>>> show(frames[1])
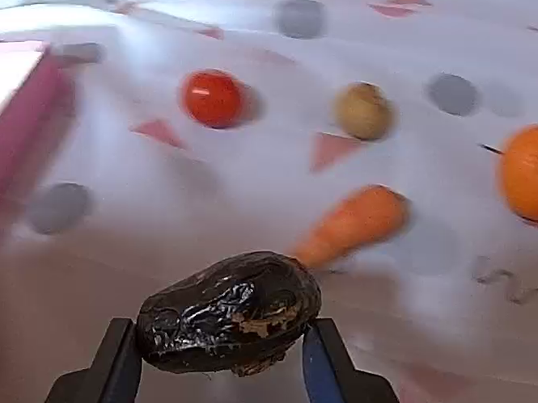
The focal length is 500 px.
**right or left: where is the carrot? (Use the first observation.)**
Right

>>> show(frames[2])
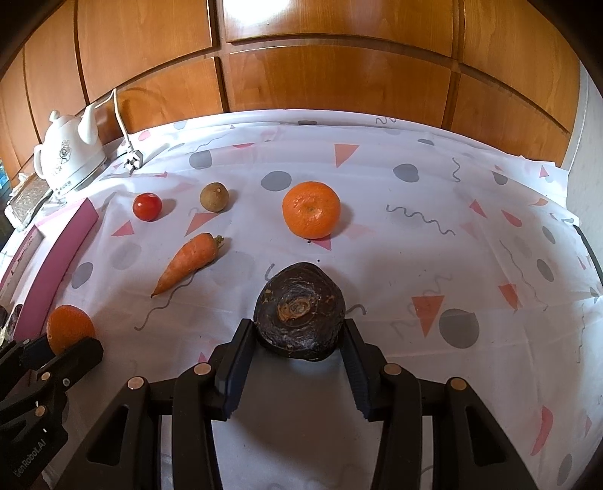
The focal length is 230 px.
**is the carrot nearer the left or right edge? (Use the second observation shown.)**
Left

